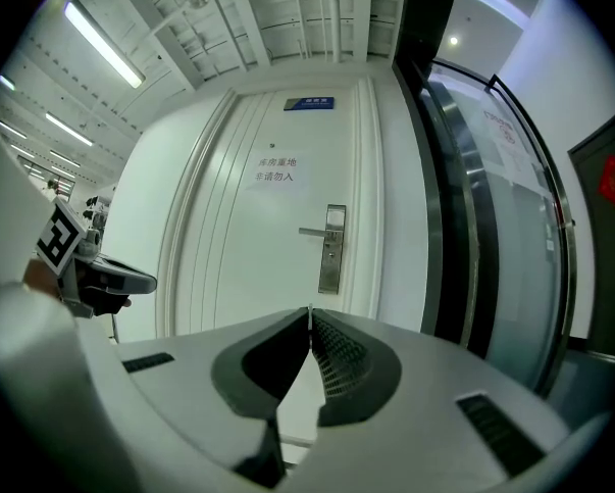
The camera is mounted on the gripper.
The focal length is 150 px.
- which is nearer, point (324, 185) or point (411, 281)
- Point (411, 281)
- Relative to the camera, is point (404, 213) farther off than point (331, 324)? Write 1 for yes and 0 for no.
- 1
- the depth at point (311, 199)?
- 0.622m
- does the camera sit more than 0.39m from point (388, 195)
Write 1 for yes and 0 for no.
- 1
- Tell me how far into the scene point (201, 207) sits, measured from the camera.
- 0.705m
- What distance separates point (201, 207) from point (388, 195)?
- 0.890m
- What distance is there between point (311, 199) and point (331, 324)?
- 0.589m
